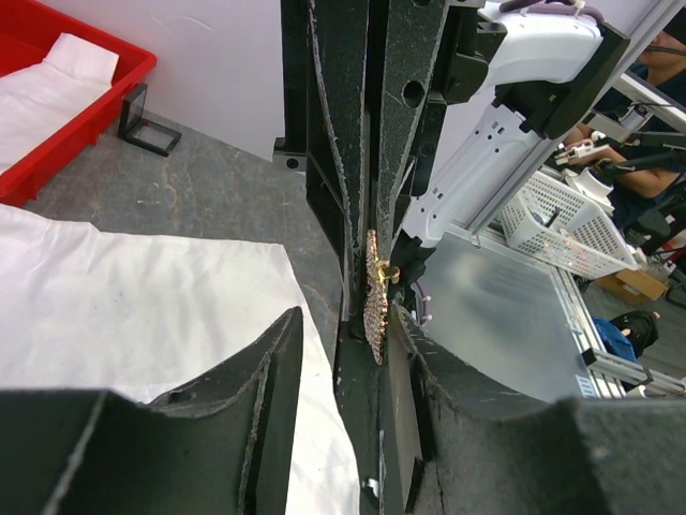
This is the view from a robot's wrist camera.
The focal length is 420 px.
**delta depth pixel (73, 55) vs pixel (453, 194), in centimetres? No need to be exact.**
17

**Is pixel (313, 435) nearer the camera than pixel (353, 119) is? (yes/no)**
No

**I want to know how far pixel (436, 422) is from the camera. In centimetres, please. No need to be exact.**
6

